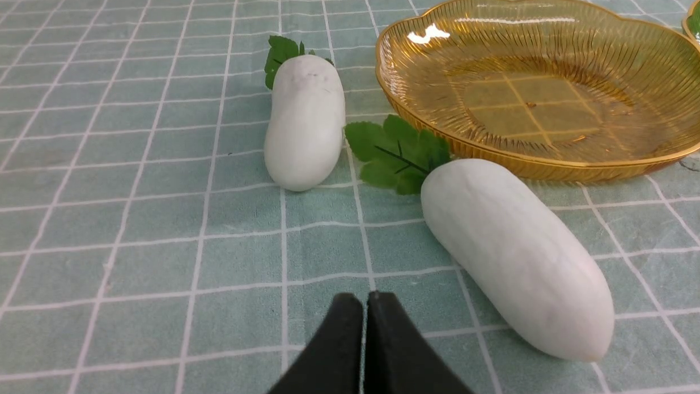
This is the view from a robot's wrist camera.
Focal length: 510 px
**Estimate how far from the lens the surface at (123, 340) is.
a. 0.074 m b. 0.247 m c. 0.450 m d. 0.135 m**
b

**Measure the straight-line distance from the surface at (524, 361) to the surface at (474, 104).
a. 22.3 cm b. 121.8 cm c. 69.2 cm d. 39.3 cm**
a

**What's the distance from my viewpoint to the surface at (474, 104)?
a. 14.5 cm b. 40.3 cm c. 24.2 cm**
b

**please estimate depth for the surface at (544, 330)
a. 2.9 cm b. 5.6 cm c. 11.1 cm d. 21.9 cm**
d

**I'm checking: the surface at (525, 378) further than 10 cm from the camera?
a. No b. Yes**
b

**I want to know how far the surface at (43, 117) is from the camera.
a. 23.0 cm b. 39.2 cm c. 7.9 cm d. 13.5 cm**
b

